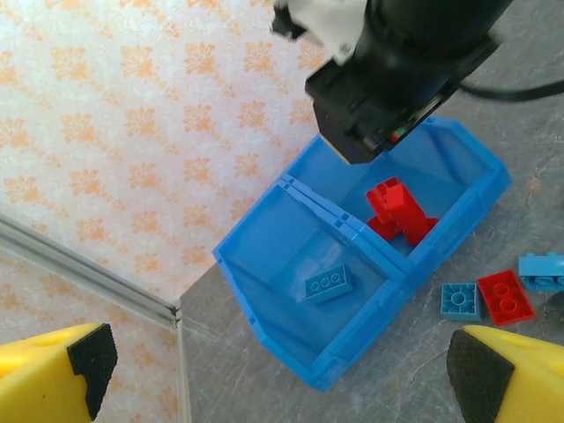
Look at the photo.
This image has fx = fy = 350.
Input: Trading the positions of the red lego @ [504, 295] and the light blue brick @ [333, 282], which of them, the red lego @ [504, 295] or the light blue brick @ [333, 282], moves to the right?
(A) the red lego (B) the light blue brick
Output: B
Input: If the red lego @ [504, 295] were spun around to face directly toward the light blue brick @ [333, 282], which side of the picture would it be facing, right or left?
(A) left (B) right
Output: A
